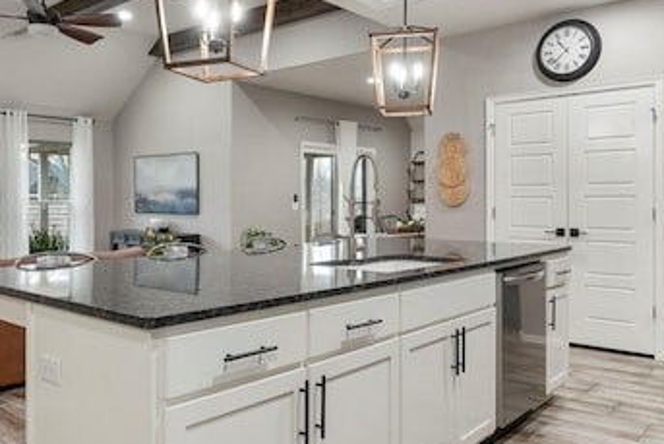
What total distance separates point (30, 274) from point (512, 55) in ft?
14.9

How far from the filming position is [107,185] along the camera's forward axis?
854 centimetres

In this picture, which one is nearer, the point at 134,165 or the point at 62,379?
the point at 62,379

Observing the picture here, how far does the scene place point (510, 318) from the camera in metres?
3.10

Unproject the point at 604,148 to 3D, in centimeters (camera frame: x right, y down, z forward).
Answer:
(216, -60, 499)

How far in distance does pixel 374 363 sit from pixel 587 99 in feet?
12.3

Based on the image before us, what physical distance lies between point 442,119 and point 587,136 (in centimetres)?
131

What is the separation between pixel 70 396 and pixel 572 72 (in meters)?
4.69

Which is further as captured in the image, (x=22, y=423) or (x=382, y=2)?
(x=382, y=2)

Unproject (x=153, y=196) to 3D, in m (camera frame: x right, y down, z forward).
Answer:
(-2.41, -0.34, 7.88)

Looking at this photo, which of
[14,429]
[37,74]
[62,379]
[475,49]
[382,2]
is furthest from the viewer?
[37,74]

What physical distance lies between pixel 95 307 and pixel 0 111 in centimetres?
678

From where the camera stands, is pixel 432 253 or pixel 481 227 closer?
pixel 432 253

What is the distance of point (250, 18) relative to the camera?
6237 millimetres

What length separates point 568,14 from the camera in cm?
509

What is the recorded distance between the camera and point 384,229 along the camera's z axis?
28.9ft

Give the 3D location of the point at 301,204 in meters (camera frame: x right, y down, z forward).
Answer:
(-0.44, -0.24, 8.06)

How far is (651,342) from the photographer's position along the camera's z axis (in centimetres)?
489

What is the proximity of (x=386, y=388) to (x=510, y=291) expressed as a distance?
1113 millimetres

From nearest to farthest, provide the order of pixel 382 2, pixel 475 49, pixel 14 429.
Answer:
pixel 14 429 → pixel 382 2 → pixel 475 49

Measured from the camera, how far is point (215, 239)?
7270 mm

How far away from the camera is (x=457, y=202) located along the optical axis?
5.76 metres

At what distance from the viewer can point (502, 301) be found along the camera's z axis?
3.04 m
